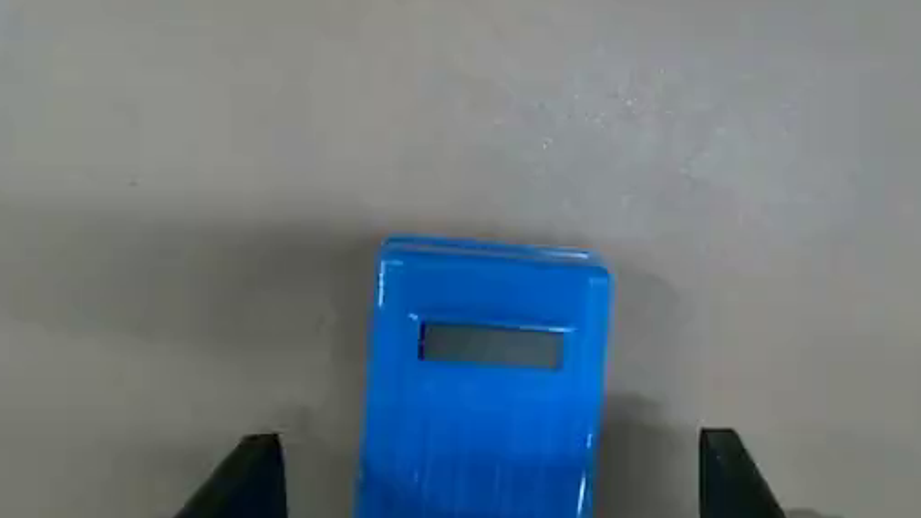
How far to the side of the end effector does the blue eraser @ (482,425) lie?
Answer:
Close to 3 millimetres left.
Looking at this photo, what's the depth of the blue eraser @ (482,425)?
Answer:
Estimated at 152 millimetres.
In the tool frame, what's the up-or-down component of the offset to the blue eraser @ (482,425) from the tool axis?
Answer:
Move 4 millimetres up.
